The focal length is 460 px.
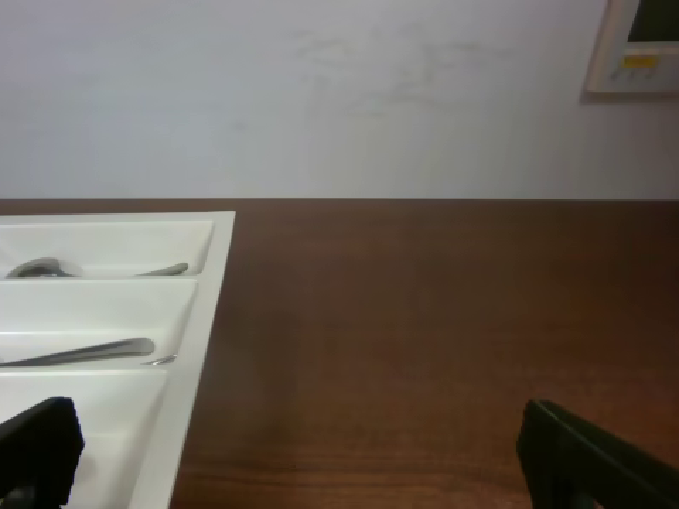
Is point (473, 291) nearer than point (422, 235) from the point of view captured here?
Yes

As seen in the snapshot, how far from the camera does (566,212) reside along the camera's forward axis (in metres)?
0.610

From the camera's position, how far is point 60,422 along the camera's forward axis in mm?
83

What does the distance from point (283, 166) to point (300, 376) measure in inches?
12.88

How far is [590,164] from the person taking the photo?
613 millimetres

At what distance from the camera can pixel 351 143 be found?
1.907 ft

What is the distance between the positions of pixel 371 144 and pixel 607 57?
281 millimetres

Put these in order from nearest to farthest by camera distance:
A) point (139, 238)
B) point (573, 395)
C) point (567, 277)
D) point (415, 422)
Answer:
point (415, 422)
point (573, 395)
point (139, 238)
point (567, 277)

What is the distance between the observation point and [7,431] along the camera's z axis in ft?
0.229

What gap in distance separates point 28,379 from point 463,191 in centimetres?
52.6

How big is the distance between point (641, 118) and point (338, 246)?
0.405 m

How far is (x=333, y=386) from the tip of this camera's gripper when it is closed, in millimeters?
247

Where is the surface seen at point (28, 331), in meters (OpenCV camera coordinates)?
(-0.258, 0.064, 0.356)

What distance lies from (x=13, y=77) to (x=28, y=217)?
8.26 inches

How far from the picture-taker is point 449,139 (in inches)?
23.04

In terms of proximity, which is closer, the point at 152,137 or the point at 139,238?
the point at 139,238

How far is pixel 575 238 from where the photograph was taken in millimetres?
549

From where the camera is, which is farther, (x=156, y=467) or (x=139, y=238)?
(x=139, y=238)

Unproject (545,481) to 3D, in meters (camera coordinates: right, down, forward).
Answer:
(0.038, 0.042, 0.089)

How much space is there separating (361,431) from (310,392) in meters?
0.047

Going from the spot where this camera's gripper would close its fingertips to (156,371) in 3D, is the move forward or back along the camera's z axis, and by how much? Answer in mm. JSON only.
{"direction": "forward", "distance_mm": 173}

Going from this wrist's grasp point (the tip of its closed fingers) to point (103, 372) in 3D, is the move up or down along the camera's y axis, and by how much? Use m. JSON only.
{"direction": "down", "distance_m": 0.037}

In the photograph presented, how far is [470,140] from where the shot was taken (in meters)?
0.588

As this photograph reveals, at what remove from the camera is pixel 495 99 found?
1.857 feet

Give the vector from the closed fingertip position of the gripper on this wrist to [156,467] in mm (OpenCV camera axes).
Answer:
(-75, 63, 108)

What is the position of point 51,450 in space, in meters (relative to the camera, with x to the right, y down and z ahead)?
(-0.053, 0.037, 0.080)

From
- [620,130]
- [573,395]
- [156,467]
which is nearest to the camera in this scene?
[156,467]
